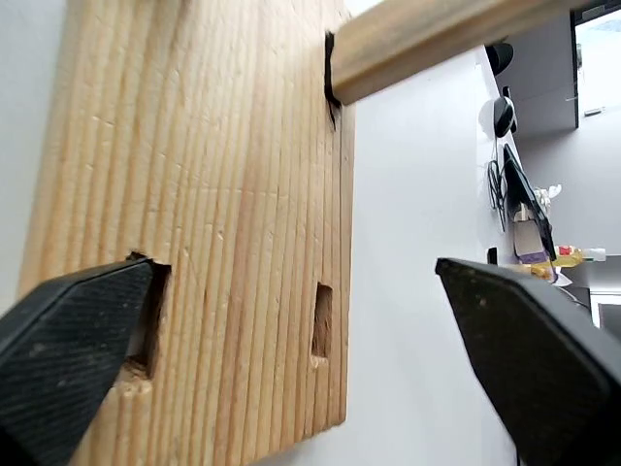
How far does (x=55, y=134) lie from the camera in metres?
0.084

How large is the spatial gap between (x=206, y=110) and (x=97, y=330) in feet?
0.269

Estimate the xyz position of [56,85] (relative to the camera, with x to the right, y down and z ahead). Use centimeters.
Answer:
(-7.5, -4.9, 8.8)

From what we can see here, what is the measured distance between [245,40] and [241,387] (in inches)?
5.51

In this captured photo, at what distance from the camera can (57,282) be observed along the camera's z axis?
0.064m

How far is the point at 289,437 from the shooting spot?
0.128 m

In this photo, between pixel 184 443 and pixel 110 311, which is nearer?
pixel 110 311

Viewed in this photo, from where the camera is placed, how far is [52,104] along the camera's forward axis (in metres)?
0.086

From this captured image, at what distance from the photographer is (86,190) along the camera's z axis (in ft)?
0.279

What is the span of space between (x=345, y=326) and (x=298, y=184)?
0.262 ft

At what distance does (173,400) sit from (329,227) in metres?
0.101

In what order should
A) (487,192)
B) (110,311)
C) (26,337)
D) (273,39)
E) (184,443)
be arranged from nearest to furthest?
(26,337), (110,311), (184,443), (273,39), (487,192)

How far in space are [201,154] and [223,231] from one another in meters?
0.029

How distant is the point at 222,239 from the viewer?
11.1cm

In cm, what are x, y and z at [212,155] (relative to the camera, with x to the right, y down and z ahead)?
(-3.5, -3.5, 11.0)

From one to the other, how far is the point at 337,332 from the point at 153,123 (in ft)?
0.400

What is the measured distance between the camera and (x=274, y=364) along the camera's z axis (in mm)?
125

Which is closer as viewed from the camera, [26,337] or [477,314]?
[26,337]

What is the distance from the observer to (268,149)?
128 millimetres

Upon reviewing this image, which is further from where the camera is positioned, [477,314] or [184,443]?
[184,443]

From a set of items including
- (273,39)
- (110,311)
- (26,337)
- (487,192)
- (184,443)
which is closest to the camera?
(26,337)

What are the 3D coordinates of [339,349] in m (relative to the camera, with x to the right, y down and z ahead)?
(0.018, 0.053, 0.155)

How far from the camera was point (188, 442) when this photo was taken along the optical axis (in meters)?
0.099
